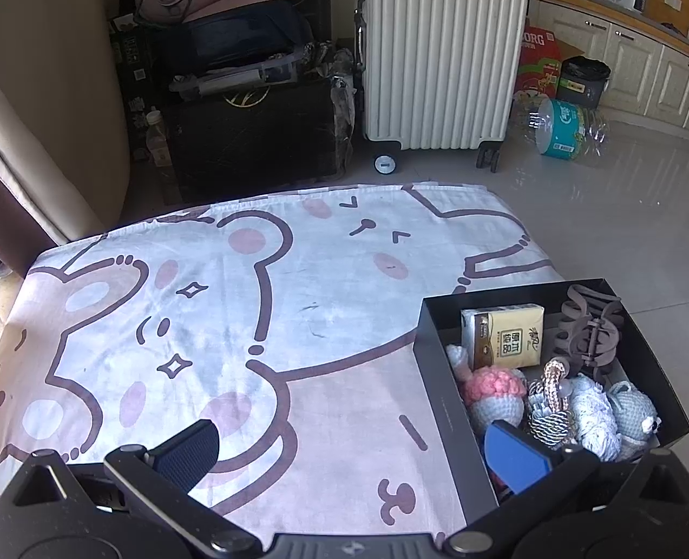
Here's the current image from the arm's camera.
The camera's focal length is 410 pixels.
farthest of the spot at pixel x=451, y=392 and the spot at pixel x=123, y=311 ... the spot at pixel x=123, y=311
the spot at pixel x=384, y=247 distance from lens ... 472 millimetres
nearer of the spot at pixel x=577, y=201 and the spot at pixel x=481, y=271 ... the spot at pixel x=481, y=271
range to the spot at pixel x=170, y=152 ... 750 millimetres
